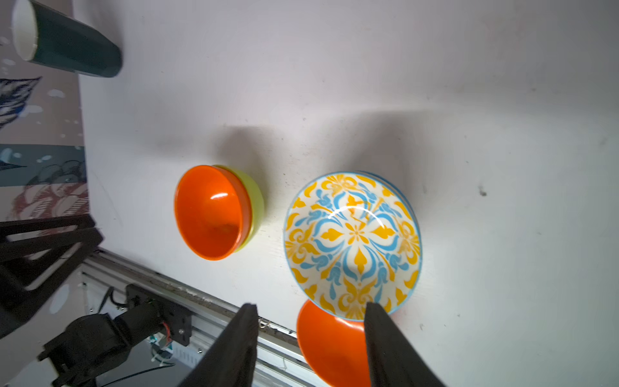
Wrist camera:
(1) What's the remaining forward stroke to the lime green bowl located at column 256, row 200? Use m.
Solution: Approx. 0.185 m
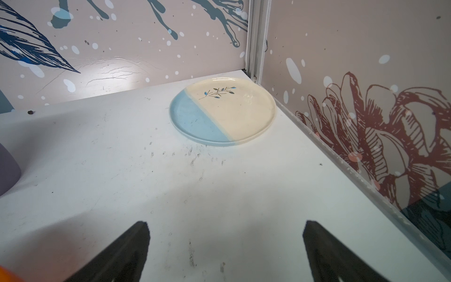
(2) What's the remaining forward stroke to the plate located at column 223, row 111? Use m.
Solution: Approx. 0.235 m
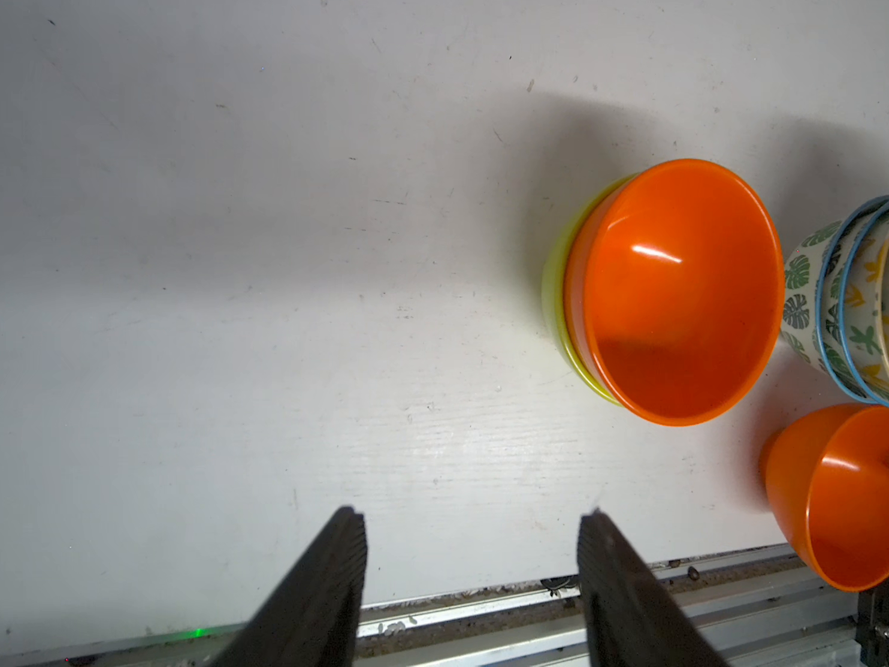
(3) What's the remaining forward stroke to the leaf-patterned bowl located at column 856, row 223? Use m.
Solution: Approx. 0.170 m
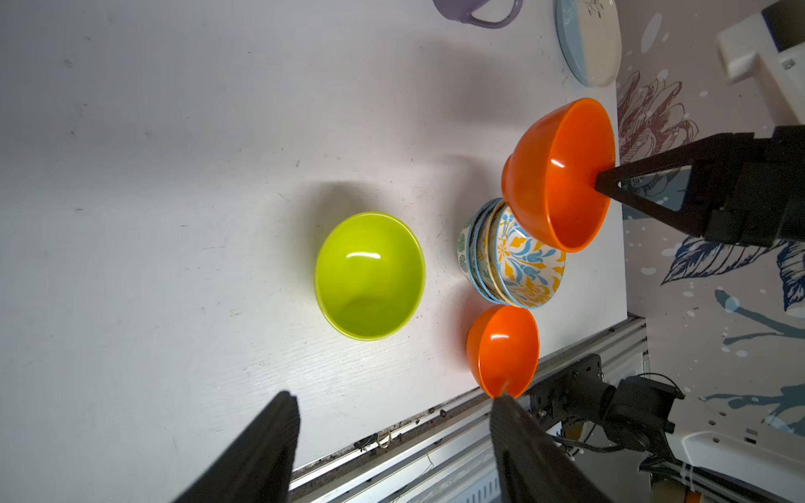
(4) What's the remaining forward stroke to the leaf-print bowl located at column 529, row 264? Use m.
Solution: Approx. 0.247 m
